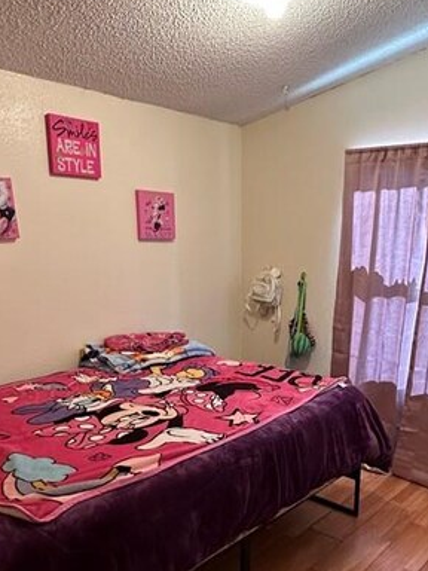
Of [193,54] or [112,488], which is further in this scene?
[193,54]

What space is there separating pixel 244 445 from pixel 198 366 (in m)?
1.06

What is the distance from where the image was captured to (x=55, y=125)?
9.44 feet

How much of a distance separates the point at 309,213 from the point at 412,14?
1227 mm

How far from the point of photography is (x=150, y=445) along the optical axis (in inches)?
63.9

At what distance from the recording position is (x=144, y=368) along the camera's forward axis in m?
2.72

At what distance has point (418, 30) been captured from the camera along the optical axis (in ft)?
8.77

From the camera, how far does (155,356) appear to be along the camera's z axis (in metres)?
2.90

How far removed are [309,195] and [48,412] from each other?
2.23 meters

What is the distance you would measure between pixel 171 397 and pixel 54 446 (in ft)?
2.09

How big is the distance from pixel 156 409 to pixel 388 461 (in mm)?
1223

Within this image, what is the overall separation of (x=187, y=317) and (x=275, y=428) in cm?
185

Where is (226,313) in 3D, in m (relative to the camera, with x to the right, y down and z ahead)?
(0.11, 0.26, 3.83)

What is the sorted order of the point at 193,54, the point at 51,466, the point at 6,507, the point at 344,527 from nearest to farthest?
the point at 6,507, the point at 51,466, the point at 344,527, the point at 193,54

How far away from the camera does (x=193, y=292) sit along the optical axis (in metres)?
3.60

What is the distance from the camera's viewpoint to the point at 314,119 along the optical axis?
11.0 feet

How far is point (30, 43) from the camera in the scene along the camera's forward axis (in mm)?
2498

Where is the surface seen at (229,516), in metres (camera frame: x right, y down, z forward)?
(0.05, 0.80, 1.52)

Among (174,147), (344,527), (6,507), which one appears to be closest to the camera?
(6,507)

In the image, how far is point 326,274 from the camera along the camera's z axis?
130 inches

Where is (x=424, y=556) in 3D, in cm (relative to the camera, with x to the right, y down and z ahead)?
(97, 125, 193)

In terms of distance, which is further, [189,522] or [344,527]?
[344,527]
